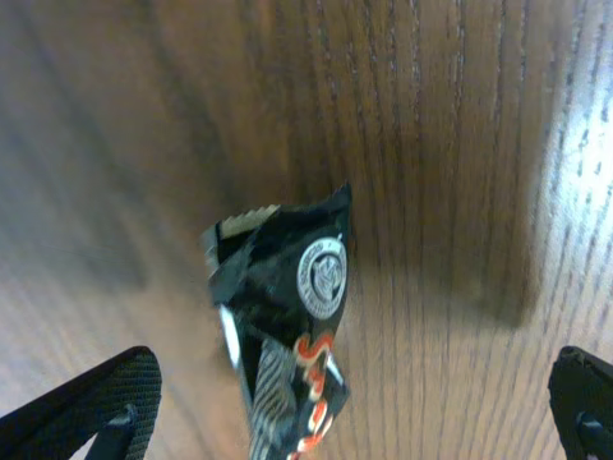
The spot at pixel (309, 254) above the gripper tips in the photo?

Yes.

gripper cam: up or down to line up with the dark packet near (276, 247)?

Needs to go up.

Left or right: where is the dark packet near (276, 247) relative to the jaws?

Going by the photo, left.

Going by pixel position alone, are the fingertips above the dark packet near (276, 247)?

No.

